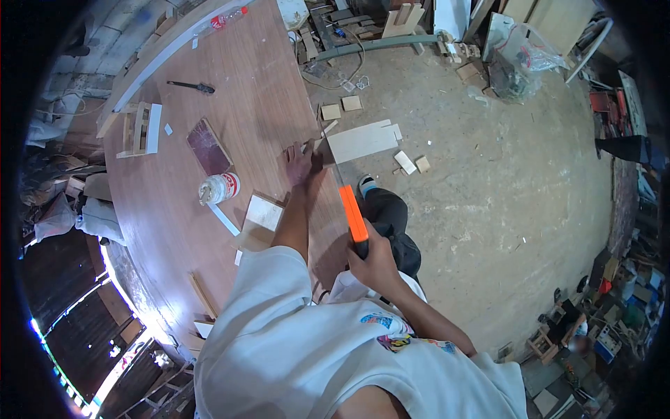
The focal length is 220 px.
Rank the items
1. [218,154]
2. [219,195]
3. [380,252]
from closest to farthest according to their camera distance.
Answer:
[380,252]
[219,195]
[218,154]

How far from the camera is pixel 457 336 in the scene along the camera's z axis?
1.079ft

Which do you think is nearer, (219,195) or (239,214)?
(219,195)

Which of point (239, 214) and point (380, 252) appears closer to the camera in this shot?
point (380, 252)

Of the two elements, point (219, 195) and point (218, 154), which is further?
point (218, 154)

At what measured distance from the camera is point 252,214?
618 mm

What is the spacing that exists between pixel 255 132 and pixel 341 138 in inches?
10.62

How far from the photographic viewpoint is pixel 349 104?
1214mm

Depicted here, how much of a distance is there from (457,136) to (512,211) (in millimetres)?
803

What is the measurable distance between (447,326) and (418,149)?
1.183 meters

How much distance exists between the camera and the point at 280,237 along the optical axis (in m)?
0.359

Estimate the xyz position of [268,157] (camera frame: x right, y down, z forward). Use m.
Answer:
(-0.231, -0.175, 0.592)

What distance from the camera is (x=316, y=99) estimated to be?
47.44 inches

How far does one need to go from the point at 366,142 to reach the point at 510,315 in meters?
2.590

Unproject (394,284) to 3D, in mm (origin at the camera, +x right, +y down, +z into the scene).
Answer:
(76, 107, 323)

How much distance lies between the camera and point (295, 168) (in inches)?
21.31

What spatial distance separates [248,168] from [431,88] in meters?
1.241

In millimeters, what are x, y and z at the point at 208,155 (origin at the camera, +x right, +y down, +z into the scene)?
(-451, -200, 573)

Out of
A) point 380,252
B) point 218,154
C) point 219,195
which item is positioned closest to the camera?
point 380,252

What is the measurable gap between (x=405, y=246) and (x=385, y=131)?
1.005ft

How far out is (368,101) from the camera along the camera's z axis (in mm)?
1205

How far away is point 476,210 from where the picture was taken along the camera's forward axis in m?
1.401

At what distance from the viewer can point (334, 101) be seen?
3.932 feet
